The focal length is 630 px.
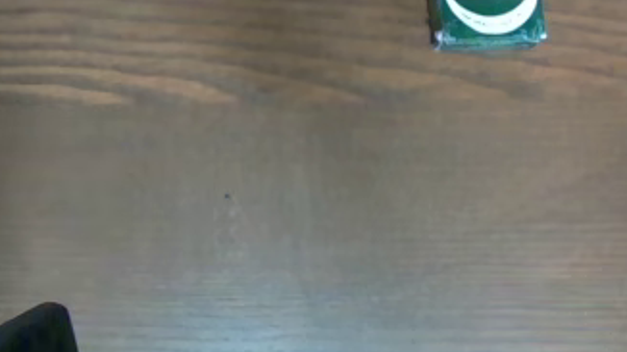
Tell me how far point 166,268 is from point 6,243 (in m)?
0.09

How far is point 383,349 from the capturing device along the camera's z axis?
35.7 centimetres

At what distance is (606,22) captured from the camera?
37.0 cm

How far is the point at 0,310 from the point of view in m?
0.36

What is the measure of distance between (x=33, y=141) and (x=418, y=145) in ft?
0.72

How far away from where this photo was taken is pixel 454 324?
0.36 metres

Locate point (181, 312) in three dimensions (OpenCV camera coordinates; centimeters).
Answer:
(-7.1, 7.4, 35.9)

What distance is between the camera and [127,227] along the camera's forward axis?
1.187ft

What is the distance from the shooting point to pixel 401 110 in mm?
366

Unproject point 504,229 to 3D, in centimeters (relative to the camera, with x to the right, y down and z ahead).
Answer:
(11.3, 3.1, 36.2)

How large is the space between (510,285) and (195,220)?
18.4 centimetres

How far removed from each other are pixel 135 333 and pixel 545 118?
26.5 cm

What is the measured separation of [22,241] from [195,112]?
116 millimetres

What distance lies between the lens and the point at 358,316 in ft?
1.18

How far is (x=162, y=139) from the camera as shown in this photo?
365 mm

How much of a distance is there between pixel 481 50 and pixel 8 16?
10.97 inches

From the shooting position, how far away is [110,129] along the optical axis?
1.199ft

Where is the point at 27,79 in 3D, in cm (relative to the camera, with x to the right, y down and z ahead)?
(-16.2, -5.6, 36.8)
